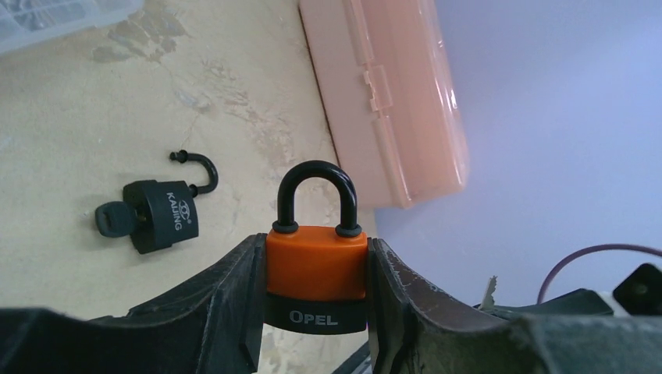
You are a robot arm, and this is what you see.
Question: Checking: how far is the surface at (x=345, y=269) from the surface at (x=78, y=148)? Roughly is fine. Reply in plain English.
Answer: The surface at (x=345, y=269) and the surface at (x=78, y=148) are 9 inches apart.

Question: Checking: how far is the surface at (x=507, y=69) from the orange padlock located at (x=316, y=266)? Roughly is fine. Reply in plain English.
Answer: The surface at (x=507, y=69) and the orange padlock located at (x=316, y=266) are 29 inches apart.

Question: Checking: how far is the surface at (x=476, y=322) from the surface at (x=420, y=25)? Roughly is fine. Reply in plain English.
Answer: The surface at (x=476, y=322) and the surface at (x=420, y=25) are 22 inches apart.

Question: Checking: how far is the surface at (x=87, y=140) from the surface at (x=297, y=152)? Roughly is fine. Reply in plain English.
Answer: The surface at (x=87, y=140) and the surface at (x=297, y=152) are 12 inches apart.

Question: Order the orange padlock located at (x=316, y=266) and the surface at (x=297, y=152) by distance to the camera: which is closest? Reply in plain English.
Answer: Comparing how far the orange padlock located at (x=316, y=266) and the surface at (x=297, y=152) are from the camera, the nearer is the orange padlock located at (x=316, y=266).

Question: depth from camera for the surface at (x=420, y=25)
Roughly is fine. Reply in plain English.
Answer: The photo places the surface at (x=420, y=25) at a depth of 20 inches.

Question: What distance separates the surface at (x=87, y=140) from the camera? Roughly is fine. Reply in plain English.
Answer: From the lens, the surface at (x=87, y=140) is about 10 inches away.

